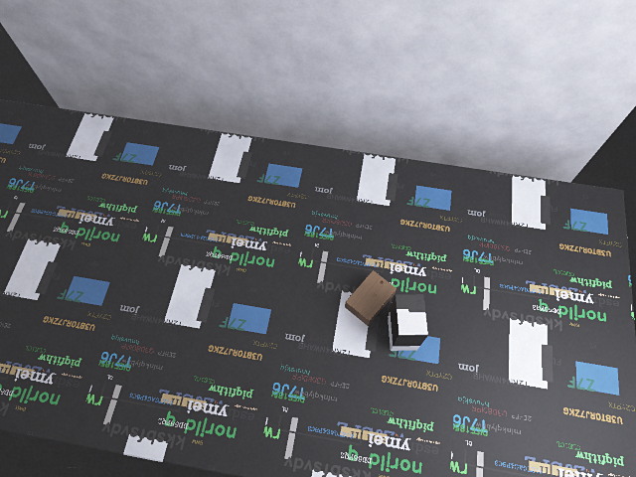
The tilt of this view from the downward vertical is 25 deg.
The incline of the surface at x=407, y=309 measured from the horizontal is 0 deg.
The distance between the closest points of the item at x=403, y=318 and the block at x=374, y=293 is 0.4 inches.
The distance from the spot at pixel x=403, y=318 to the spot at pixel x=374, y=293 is 3.9 inches.
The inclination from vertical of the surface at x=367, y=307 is 90 deg.
